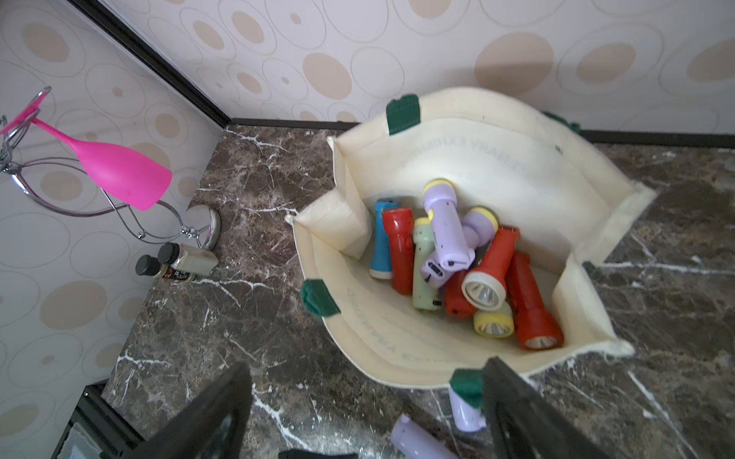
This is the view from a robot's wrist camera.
The move that takes the tool tip to the bag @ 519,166, in its own frame, is 16 cm to the right, 2 cm up and 21 cm forward.
From the fingertips, the distance to the red flashlight @ 396,217 comes to 28 cm.
